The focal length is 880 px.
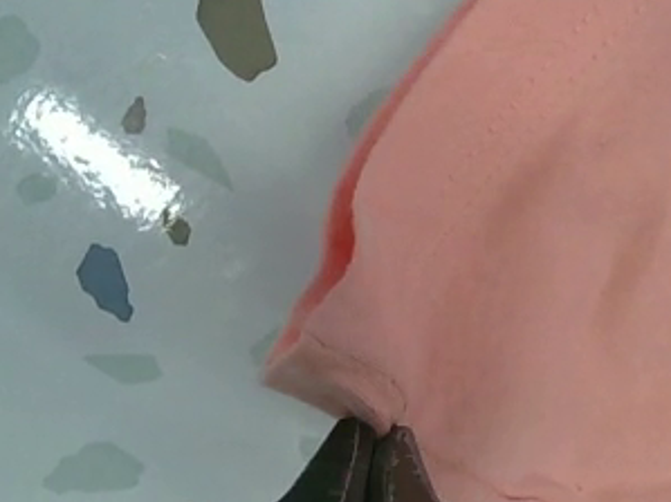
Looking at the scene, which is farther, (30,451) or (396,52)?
(30,451)

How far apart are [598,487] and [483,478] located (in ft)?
0.08

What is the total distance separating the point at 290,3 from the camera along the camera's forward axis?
0.536 feet

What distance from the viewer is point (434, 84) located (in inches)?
6.53

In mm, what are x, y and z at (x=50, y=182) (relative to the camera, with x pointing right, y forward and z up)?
(-53, 172, 13)

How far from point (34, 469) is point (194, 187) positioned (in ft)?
0.23

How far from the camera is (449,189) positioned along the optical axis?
0.17 meters

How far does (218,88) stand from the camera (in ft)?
0.55

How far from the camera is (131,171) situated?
0.562 feet

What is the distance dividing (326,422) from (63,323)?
0.184 feet

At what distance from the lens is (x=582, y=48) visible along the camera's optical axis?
0.538 feet

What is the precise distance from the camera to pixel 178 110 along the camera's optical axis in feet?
0.55

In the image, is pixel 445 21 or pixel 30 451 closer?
pixel 445 21

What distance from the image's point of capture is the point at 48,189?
173 mm

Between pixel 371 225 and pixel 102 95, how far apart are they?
56 millimetres

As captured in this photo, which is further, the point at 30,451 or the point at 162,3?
the point at 30,451

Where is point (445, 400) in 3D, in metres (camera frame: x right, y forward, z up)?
(0.023, 0.181, -0.031)

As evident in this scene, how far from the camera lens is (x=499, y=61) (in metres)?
0.17

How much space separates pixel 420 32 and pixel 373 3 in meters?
0.01

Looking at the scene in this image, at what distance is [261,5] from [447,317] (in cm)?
7.0

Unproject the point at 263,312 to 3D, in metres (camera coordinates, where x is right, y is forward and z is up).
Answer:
(-0.014, 0.177, -0.012)
